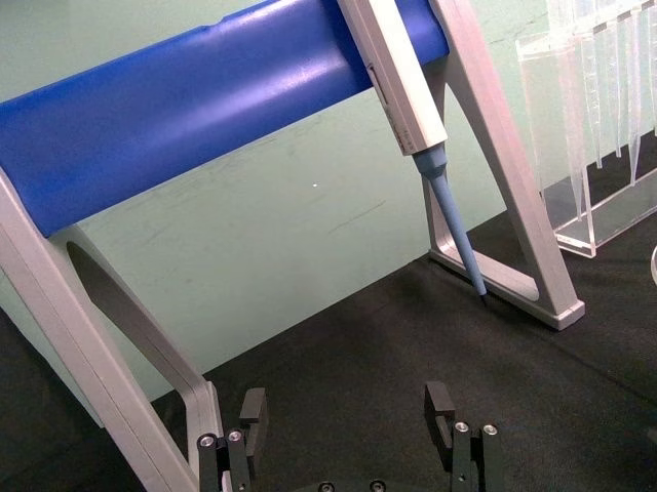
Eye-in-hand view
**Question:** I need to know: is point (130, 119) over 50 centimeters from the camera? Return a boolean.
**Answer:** False

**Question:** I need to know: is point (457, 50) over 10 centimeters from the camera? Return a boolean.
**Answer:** True

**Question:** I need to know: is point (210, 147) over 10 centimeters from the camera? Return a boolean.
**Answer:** True

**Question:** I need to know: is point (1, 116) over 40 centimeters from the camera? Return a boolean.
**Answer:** False

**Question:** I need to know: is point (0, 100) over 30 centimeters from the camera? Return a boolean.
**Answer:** True

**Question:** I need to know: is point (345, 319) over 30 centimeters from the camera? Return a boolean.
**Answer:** True

